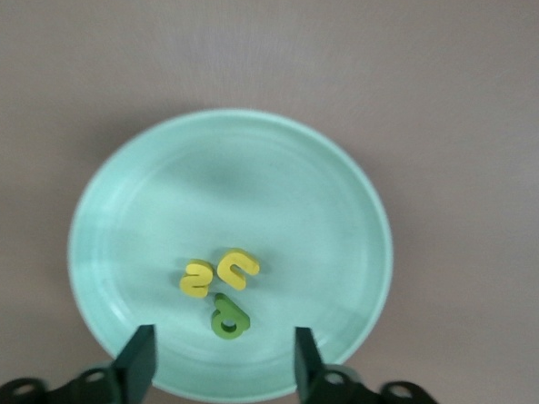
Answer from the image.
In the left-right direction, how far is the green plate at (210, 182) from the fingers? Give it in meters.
left: 0.014 m

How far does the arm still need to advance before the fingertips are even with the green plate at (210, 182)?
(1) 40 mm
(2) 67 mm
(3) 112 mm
(2)

